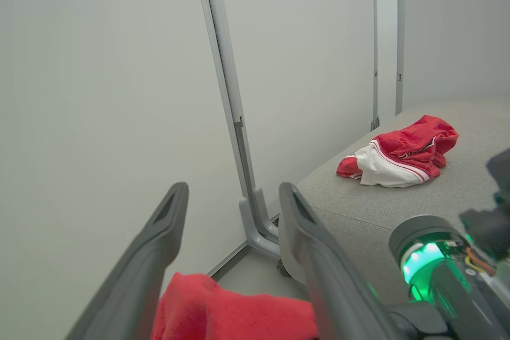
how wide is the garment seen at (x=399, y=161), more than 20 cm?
no
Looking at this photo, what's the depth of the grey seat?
45.9 cm
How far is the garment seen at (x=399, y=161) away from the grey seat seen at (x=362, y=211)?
12.6 cm
